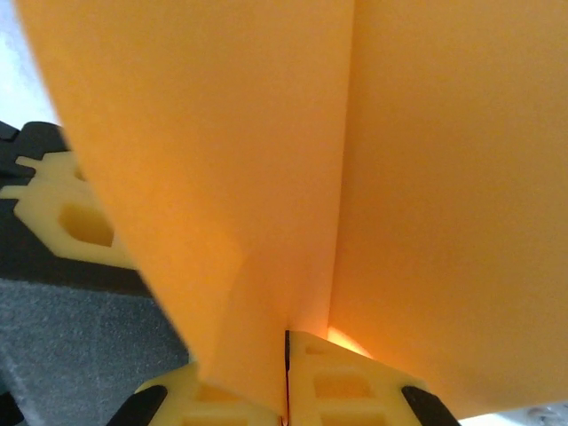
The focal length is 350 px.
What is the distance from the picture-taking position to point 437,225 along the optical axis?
0.07 meters

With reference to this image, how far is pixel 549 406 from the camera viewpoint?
71 millimetres

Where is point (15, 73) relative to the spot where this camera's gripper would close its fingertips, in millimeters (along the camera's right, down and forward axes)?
(-130, -104, 73)

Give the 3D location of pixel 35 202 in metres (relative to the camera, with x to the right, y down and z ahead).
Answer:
(-0.047, -0.003, 0.065)

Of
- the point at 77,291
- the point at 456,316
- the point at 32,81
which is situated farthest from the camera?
the point at 32,81

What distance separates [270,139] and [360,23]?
1.10 inches

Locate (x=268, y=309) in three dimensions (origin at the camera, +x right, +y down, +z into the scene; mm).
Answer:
(-4, 21, 79)

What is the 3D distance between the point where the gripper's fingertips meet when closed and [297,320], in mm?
8

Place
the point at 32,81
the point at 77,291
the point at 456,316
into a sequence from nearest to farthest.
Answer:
the point at 77,291 < the point at 456,316 < the point at 32,81

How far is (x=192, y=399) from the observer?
6.1 centimetres

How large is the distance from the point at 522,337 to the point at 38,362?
0.09 metres

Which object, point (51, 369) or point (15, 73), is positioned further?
point (15, 73)

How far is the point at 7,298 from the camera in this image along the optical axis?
5.3cm

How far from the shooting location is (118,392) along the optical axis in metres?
0.07

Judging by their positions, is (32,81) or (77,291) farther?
(32,81)

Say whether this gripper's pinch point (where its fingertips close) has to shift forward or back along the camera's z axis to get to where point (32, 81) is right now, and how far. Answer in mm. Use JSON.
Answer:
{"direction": "forward", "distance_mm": 66}

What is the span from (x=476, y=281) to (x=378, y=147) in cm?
3.4

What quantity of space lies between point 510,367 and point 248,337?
0.181 ft

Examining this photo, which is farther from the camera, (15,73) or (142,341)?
(15,73)

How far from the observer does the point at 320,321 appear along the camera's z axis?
10.3cm

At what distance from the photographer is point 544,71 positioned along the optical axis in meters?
0.05

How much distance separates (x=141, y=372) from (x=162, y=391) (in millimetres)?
11

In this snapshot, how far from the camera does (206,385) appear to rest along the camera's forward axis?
6.9cm

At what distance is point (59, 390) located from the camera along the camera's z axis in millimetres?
67

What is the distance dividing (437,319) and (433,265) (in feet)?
0.04

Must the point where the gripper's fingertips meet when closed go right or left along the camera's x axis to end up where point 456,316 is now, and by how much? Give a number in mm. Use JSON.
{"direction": "right", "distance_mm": 37}

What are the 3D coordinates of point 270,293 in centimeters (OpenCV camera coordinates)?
(-0.3, 1.7, 7.9)
